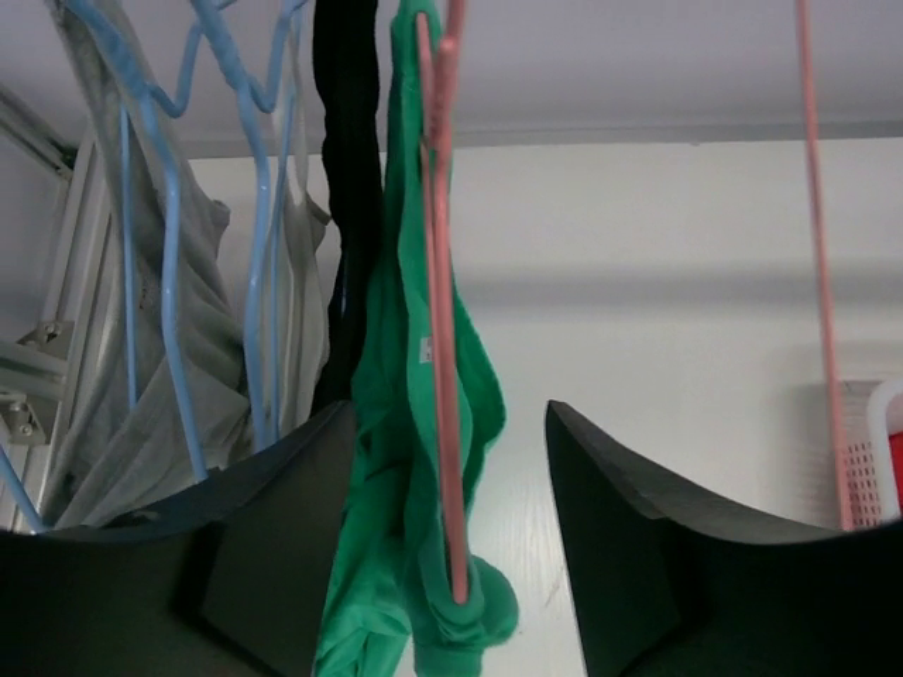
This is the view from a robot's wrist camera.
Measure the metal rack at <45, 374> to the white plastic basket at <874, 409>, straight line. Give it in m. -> approximately 0.71 m
